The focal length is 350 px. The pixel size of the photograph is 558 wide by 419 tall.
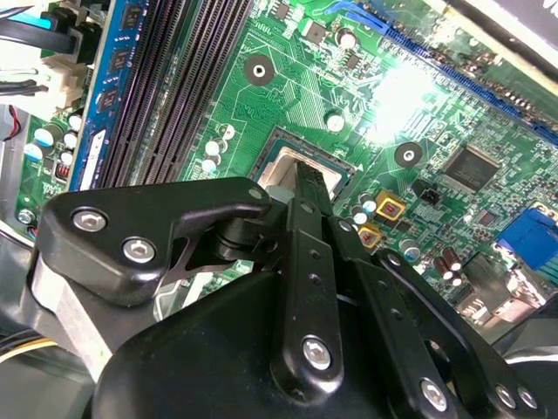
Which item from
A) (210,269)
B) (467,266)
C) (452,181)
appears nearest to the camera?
(210,269)

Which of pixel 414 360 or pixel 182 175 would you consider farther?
pixel 182 175

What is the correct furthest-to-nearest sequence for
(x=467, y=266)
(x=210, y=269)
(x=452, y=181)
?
(x=467, y=266) > (x=452, y=181) > (x=210, y=269)

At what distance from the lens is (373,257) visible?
12.1 centimetres

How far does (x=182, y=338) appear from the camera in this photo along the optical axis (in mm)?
60

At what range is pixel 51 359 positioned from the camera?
23.5cm

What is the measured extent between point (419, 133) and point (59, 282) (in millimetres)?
141

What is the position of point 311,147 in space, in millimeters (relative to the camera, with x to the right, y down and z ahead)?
(15, -26, 153)

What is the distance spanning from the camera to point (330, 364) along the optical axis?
2.49 inches

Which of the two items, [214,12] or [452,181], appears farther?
[452,181]

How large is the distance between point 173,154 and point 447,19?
119 millimetres

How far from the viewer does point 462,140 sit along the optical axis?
0.151 metres

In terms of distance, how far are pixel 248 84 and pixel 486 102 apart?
0.325 feet

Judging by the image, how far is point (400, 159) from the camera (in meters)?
0.156

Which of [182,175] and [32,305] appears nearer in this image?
[32,305]

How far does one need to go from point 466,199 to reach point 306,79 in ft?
0.316

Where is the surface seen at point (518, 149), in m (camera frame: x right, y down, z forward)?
(0.107, -0.026, 0.152)

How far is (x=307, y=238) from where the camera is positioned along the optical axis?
0.322ft

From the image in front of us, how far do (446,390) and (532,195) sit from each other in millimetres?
135

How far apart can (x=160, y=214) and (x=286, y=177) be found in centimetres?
8.1

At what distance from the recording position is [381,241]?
0.585 ft

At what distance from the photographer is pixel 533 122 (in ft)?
0.419

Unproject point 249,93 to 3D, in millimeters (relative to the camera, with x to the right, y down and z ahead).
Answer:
(-12, -47, 144)
